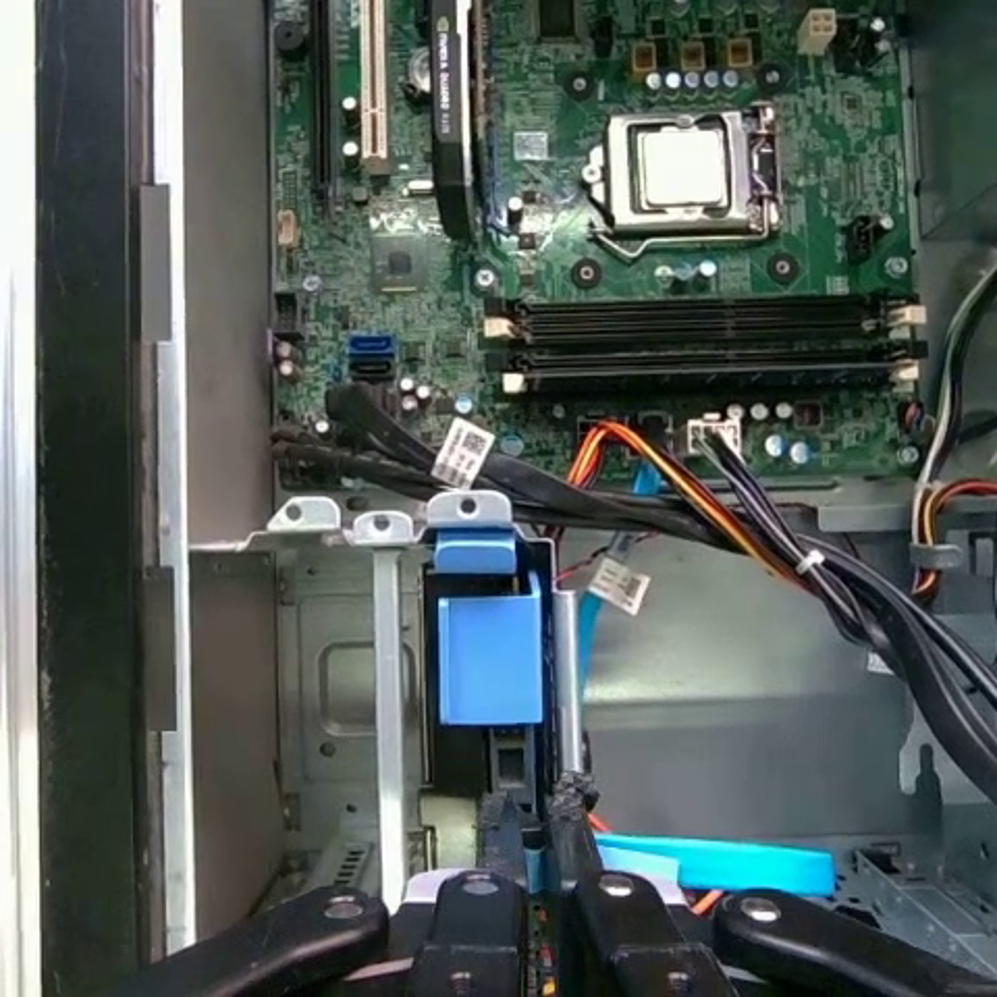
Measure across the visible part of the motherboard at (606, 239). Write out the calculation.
True span ≈ 24.3 cm
Endpoints: (275, 239), (910, 239)
Span in pixels = 910 - 275 = 635 px
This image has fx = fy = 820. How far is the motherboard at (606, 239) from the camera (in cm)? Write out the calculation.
Distance from the camera = focal length * true span / span in pixels = 820 * 24.3 / 635 = 31.4 cm
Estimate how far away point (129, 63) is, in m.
0.158
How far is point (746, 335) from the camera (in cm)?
30.4
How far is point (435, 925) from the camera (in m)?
0.105
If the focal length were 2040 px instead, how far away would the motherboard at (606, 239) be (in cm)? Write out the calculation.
Distance from the camera = focal length * true span / span in pixels = 2040 * 24.3 / 635 = 78.1 cm
